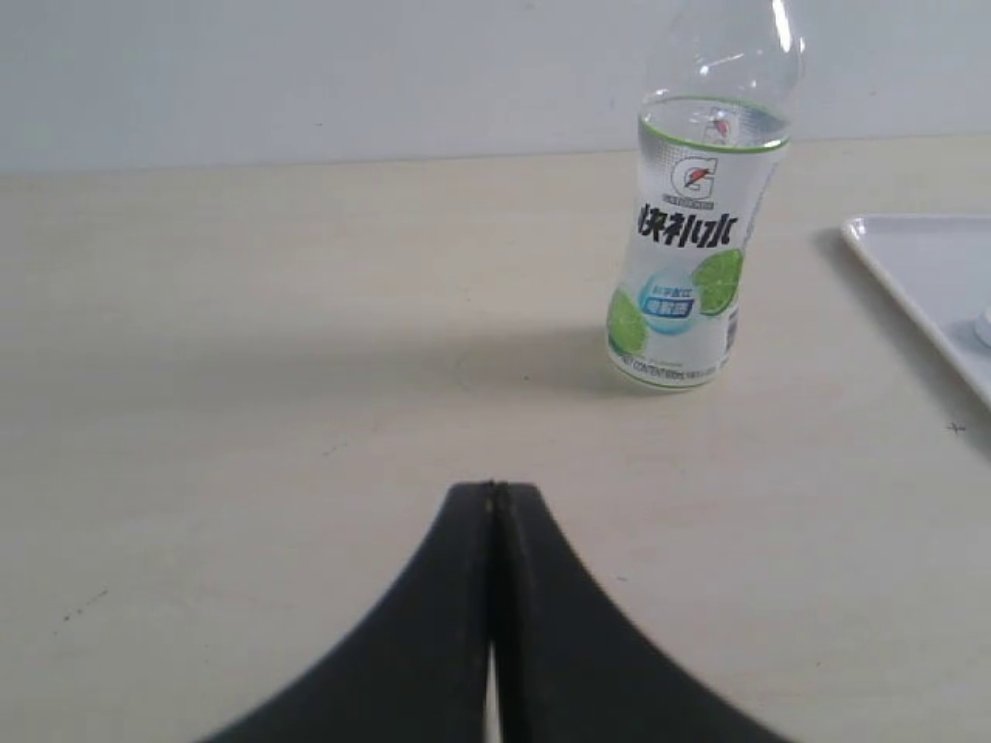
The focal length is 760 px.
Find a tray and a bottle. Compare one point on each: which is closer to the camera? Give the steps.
Tray: at (931, 277), depth ~ 51.5 cm
Bottle: at (691, 262), depth ~ 36.9 cm
Depths: 36.9 < 51.5
Closer to the camera: bottle
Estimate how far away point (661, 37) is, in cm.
62.5
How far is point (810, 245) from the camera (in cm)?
54.8
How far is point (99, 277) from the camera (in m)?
0.489
